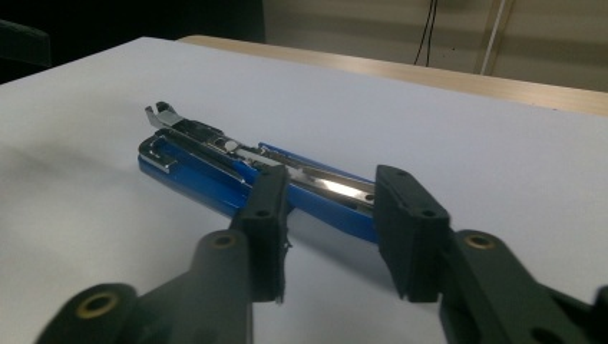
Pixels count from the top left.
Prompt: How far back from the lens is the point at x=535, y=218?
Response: 6.7 inches

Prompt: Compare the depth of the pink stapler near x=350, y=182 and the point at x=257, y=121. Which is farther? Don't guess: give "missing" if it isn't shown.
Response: missing

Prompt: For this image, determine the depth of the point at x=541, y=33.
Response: 43.6 inches

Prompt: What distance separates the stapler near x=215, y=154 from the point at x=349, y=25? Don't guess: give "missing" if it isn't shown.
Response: 54.4 inches

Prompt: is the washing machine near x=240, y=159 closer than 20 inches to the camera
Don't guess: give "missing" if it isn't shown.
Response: missing

